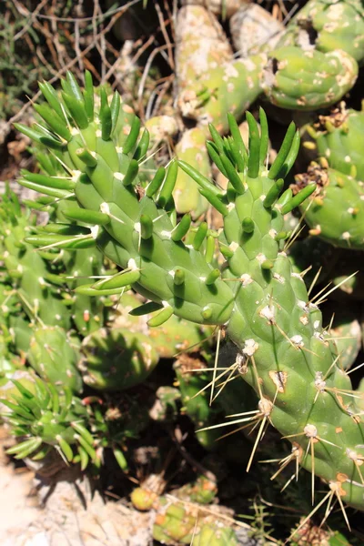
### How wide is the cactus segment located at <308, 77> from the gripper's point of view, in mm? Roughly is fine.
59 mm

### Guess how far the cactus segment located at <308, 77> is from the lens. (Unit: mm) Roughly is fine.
793 mm

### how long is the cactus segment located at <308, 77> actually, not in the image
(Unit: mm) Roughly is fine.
95 mm

